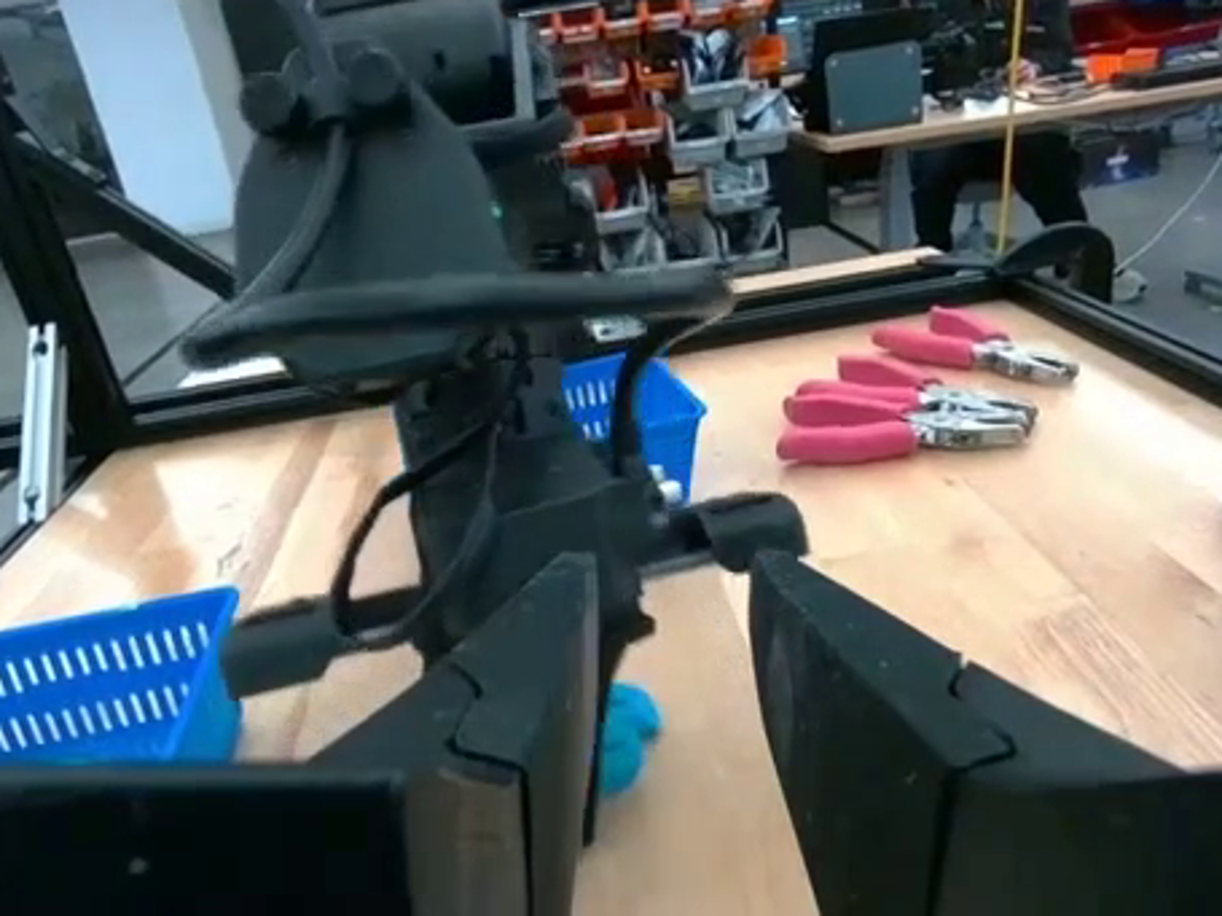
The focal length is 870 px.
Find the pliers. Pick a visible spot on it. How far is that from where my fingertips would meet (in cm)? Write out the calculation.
Where the fingertips would meet: at (671, 585), depth ≈ 10.9 cm
Pliers: at (962, 342), depth ≈ 58.1 cm
Ahead = object depth - fingertip depth = 58.1 - 10.9 = 47.2 cm
Right of the fingertips ≈ 24.0 cm
Down from the fingertips ≈ -8.1 cm
Distance = √(ahead² + right² + down²) = √(47.2² + 24.0² + (-8.1)²) = 53.6 cm
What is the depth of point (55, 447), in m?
0.61
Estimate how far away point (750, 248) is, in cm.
228.3
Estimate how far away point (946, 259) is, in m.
0.73
